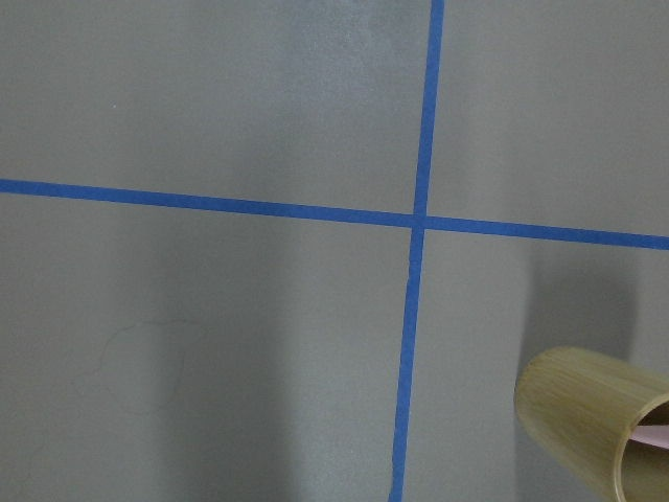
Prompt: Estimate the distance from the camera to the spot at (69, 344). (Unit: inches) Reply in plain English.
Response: Roughly 14.3 in.

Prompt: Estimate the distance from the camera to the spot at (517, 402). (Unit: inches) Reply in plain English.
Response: Roughly 14.1 in.

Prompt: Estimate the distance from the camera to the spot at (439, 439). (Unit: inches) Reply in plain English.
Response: Roughly 14.4 in.

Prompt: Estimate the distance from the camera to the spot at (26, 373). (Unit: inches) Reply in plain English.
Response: Roughly 14.2 in.

